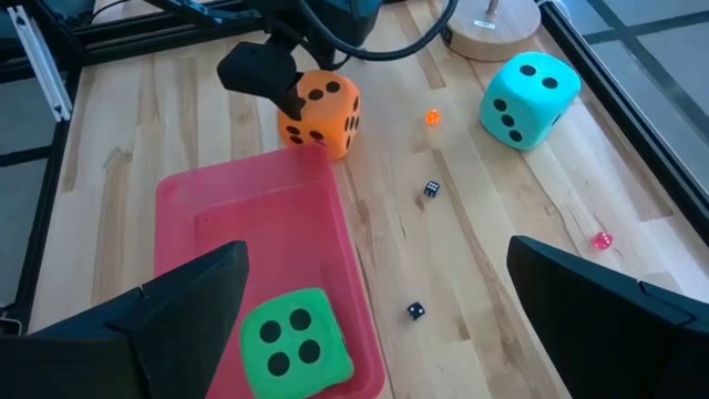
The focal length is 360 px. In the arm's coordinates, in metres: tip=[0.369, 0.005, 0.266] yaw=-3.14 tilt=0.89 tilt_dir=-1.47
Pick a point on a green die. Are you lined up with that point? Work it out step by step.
Green die: at (296, 359)
Where the gripper would land if it went straight down: (396, 360)
Error right in the image ≈ -0.077 m
Error up in the image ≈ -0.007 m
Image right, in the arm's axes = (cos(yaw), sin(yaw)) = (cos(-3.14), sin(-3.14)) = (-1.000, -0.002)
Image up, in the arm's axes = (-sin(yaw), cos(yaw)) = (0.002, -1.000)
Move = error right · image right + error up · image up = -0.077 · (-1.000, -0.002) + (-0.007) · (0.002, -1.000) = (0.077, 0.007) m
Goal = tip + move = (0.369, 0.005) + (0.077, 0.007) = (0.446, 0.012) m
Length of the move = √(0.077² + 0.007²) = 0.077 m
Lined up (within 0.02 m)? 0.077 ≥ 0.02, so no
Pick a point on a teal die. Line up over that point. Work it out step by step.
Teal die: at (535, 84)
Where the gripper would land if it went straight down: (396, 360)
Error right in the image ≈ 0.167 m
Error up in the image ≈ 0.268 m
Image right, in the arm's axes = (cos(yaw), sin(yaw)) = (cos(-3.14), sin(-3.14)) = (-1.000, -0.002)
Image up, in the arm's axes = (-sin(yaw), cos(yaw)) = (0.002, -1.000)
Move = error right · image right + error up · image up = 0.167 · (-1.000, -0.002) + 0.268 · (0.002, -1.000) = (-0.166, -0.268) m
Goal = tip + move = (0.369, 0.005) + (-0.166, -0.268) = (0.203, -0.263) m
Length of the move = √((-0.166)² + (-0.268)²) = 0.315 m
Already lined up (within 0.02 m)? 0.315 ≥ 0.02, so no
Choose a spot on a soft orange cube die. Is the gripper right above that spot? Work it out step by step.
Soft orange cube die: at (326, 126)
Where the gripper would land if it went straight down: (396, 360)
Error right in the image ≈ -0.063 m
Error up in the image ≈ 0.223 m
Image right, in the arm's axes = (cos(yaw), sin(yaw)) = (cos(-3.14), sin(-3.14)) = (-1.000, -0.002)
Image up, in the arm's axes = (-sin(yaw), cos(yaw)) = (0.002, -1.000)
Move = error right · image right + error up · image up = -0.063 · (-1.000, -0.002) + 0.223 · (0.002, -1.000) = (0.063, -0.223) m
Goal = tip + move = (0.369, 0.005) + (0.063, -0.223) = (0.432, -0.218) m
Length of the move = √(0.063² + (-0.223)²) = 0.232 m
Lined up (within 0.02 m)? 0.232 ≥ 0.02, so no
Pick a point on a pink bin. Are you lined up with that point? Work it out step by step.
Pink bin: at (259, 200)
Where the gripper would land if it went straight down: (396, 360)
Error right in the image ≈ -0.156 m
Error up in the image ≈ 0.179 m
Image right, in the arm's axes = (cos(yaw), sin(yaw)) = (cos(-3.14), sin(-3.14)) = (-1.000, -0.002)
Image up, in the arm's axes = (-sin(yaw), cos(yaw)) = (0.002, -1.000)
Move = error right · image right + error up · image up = -0.156 · (-1.000, -0.002) + 0.179 · (0.002, -1.000) = (0.156, -0.179) m
Goal = tip + move = (0.369, 0.005) + (0.156, -0.179) = (0.525, -0.174) m
Length of the move = √(0.156² + (-0.179)²) = 0.237 m
Lined up (within 0.02 m)? 0.237 ≥ 0.02, so no
